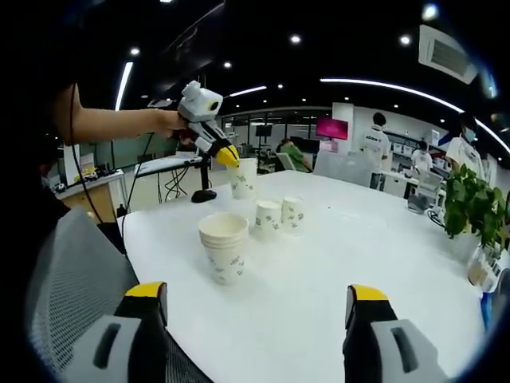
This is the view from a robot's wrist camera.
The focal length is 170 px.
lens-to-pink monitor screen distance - 2.590m.
